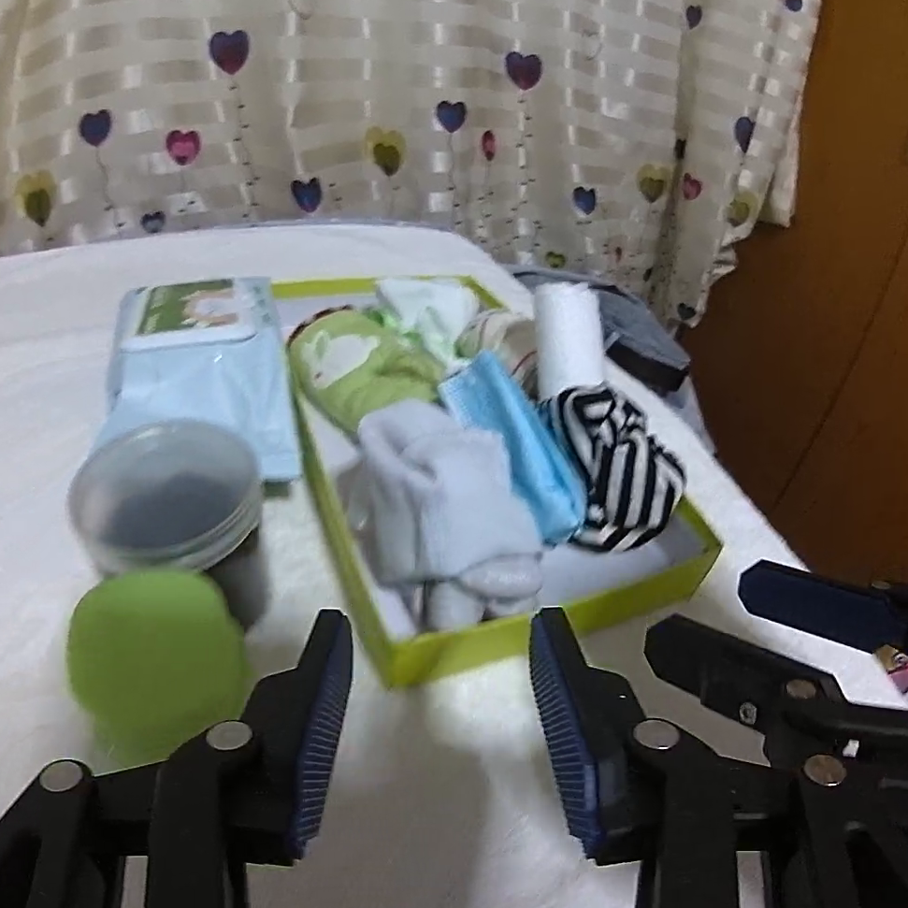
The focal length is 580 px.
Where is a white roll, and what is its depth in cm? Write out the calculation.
Pixel: (566, 335)
Opposite edges: (536, 342), (603, 338)
Span in pixels = √((603 − 536)² + (342 − 338)²) = 67 px
True span ≈ 3.2 cm
Distance = focal length × true span ÷ span in pixels = 580 × 3.2 ÷ 67 = 27.7 cm
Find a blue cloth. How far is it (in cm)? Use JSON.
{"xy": [522, 429], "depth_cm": 22.8}
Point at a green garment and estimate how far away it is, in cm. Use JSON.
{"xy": [363, 373], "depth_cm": 27.9}
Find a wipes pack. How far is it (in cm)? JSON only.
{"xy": [200, 355], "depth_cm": 22.8}
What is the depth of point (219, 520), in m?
0.17
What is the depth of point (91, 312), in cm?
37.7
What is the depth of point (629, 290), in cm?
100.8
